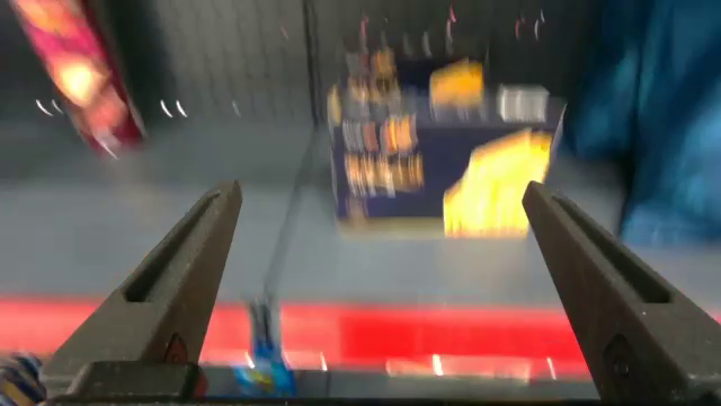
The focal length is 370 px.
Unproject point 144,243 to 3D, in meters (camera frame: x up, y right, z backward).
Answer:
(-0.033, -0.179, -0.300)

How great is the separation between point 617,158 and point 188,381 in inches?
18.02

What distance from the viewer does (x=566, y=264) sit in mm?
100

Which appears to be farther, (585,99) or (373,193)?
(585,99)

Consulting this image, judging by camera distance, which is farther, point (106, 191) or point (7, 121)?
point (7, 121)

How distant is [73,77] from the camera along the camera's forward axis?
0.384 metres

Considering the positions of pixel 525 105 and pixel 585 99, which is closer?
pixel 525 105

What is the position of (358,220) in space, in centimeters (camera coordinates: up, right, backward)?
(-1.6, -0.3, -31.6)

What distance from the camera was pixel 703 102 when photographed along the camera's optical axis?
0.276 m

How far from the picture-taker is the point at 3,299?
0.259 m

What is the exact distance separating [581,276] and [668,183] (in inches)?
10.78

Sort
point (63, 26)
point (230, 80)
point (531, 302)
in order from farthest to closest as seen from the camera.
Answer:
1. point (230, 80)
2. point (63, 26)
3. point (531, 302)

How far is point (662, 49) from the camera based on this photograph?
320 millimetres

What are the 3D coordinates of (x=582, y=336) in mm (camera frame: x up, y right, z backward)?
(-33, 55, -91)

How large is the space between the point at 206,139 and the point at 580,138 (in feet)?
1.414

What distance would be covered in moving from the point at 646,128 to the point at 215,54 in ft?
1.558

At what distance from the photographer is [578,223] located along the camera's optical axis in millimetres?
102

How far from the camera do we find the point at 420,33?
0.457 meters

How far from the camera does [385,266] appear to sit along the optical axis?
277 millimetres

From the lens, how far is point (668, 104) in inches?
12.07

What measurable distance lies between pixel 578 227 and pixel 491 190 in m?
0.199

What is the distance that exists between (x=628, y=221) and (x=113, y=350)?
35.4 centimetres

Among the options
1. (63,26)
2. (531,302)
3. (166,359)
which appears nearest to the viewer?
(166,359)
